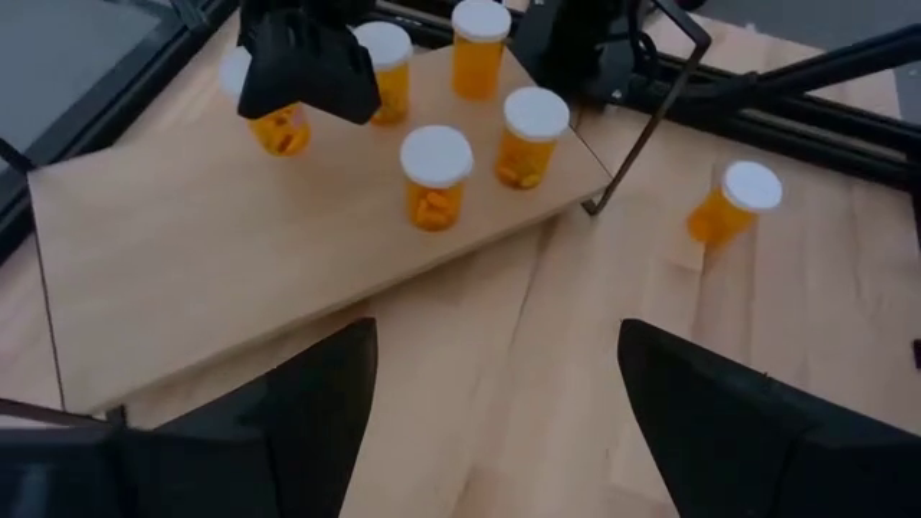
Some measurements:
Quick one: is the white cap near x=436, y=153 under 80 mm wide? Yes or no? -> Yes
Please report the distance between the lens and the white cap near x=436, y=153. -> About 293 mm
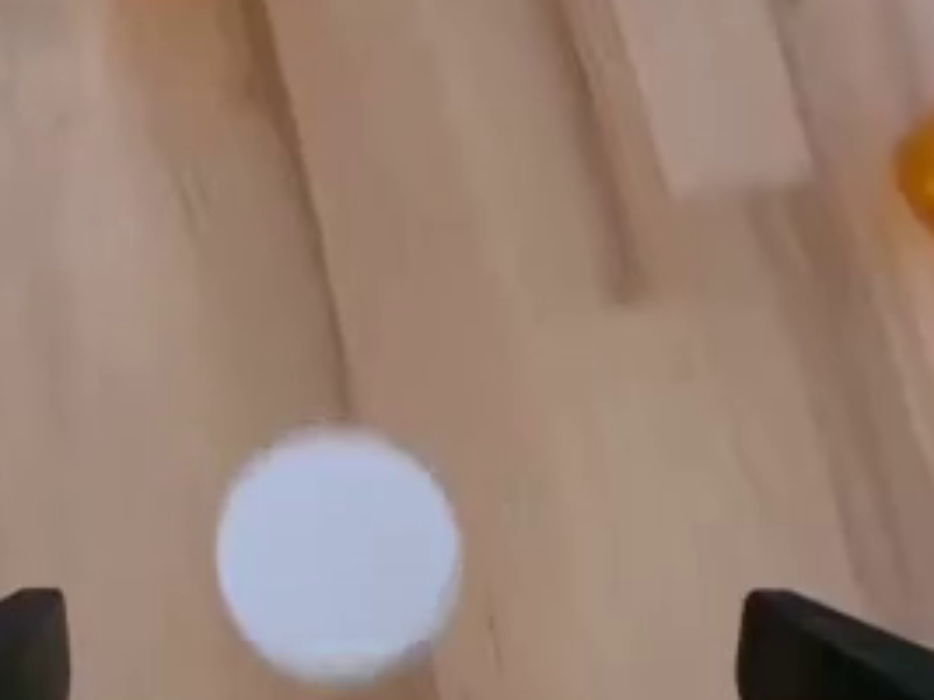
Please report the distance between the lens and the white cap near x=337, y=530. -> About 207 mm
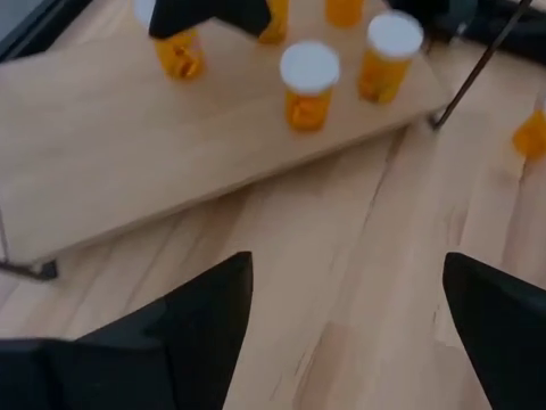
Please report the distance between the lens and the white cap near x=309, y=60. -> About 279 mm
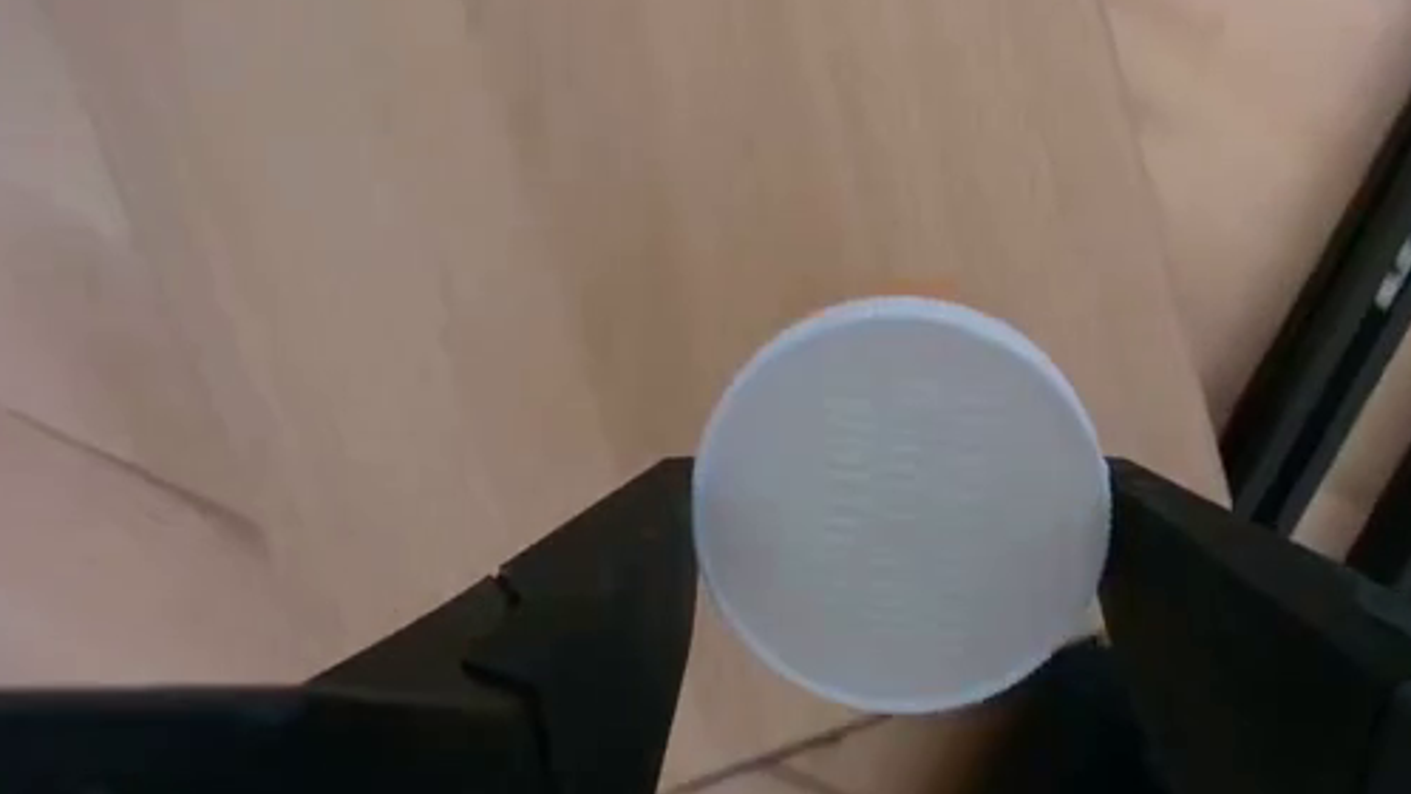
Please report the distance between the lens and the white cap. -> About 94 mm
